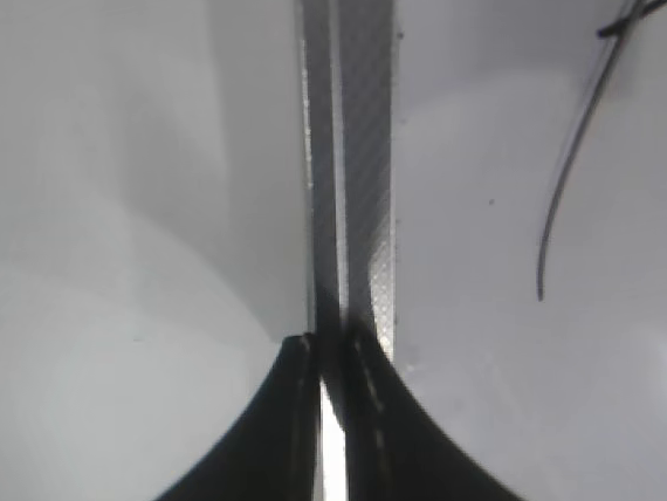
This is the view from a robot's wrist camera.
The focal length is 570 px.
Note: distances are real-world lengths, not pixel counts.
The distance separating the spot at pixel (523, 438) and the spot at pixel (454, 307) is roughly 44 mm.
Along the camera's viewing axis, the spot at pixel (602, 478) is 159 mm out.
The distance separating the spot at pixel (521, 279) and the spot at pixel (456, 385) is roughly 31 mm.
The spot at pixel (456, 385) has a depth from the camera of 145 mm.
